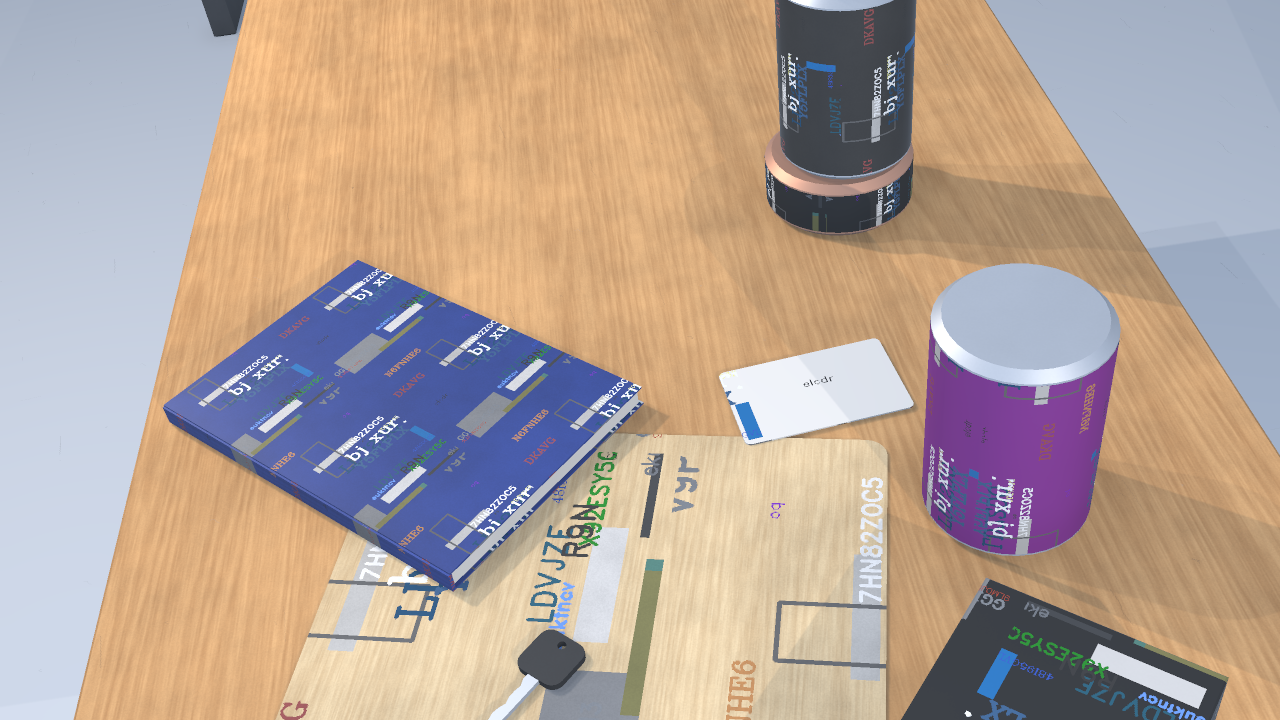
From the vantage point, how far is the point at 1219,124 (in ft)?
6.856

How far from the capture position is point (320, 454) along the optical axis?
667 millimetres

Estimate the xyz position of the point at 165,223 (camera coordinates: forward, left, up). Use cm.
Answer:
(219.0, 76.7, 22.1)

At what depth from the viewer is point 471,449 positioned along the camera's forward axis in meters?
0.658

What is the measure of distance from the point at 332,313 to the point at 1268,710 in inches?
19.58

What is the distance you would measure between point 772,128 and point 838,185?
12.7 centimetres

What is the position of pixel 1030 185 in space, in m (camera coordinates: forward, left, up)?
(0.791, -0.228, 0.102)

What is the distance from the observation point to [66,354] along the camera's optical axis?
6.440ft

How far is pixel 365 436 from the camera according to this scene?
673mm

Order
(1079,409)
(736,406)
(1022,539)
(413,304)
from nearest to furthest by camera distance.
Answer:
1. (1079,409)
2. (1022,539)
3. (736,406)
4. (413,304)

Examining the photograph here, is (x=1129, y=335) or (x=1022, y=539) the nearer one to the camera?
(x=1022, y=539)

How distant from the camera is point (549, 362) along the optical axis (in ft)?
2.296

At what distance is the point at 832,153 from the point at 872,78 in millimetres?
49

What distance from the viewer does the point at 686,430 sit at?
671mm

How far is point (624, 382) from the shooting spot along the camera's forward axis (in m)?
0.682

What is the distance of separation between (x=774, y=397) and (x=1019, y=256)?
173 millimetres

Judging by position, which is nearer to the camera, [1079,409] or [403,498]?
[1079,409]
